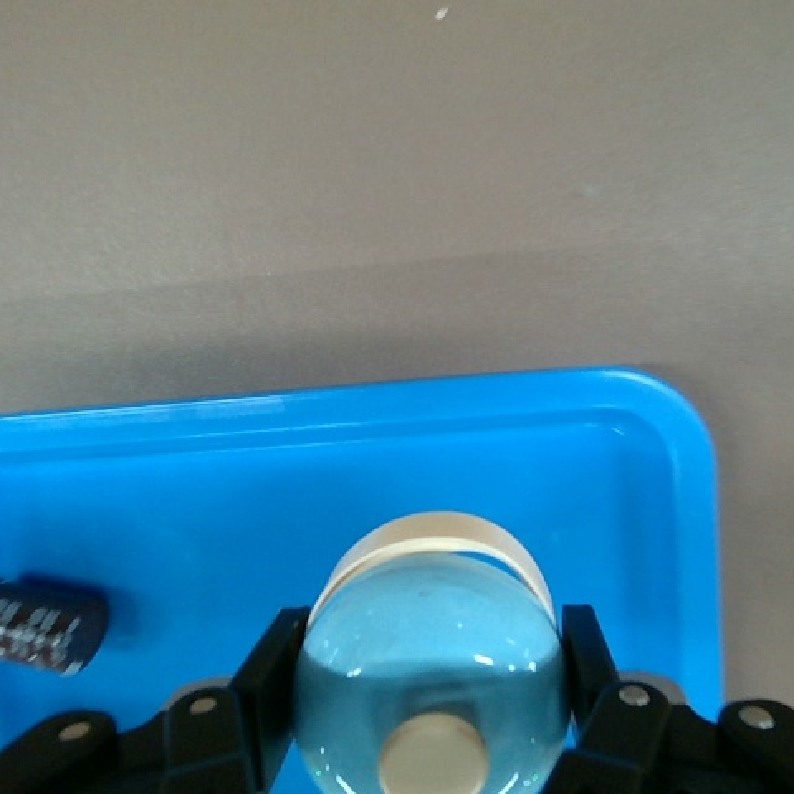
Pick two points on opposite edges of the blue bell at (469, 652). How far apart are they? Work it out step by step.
Physical span ~ 5.2 cm
Opposite edges: (301, 652), (563, 652)
Apparent span = 563 - 301 = 262 px
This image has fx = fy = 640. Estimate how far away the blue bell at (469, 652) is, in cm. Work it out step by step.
Depth = focal length * physical span / apparent span = 640 * 5.2 / 262 = 12.7 cm
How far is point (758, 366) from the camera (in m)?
0.24
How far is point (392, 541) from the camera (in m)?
0.14
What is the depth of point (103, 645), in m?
0.28
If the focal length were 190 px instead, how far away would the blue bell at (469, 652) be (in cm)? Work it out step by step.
Depth = focal length * physical span / apparent span = 190 * 5.2 / 262 = 3.8 cm
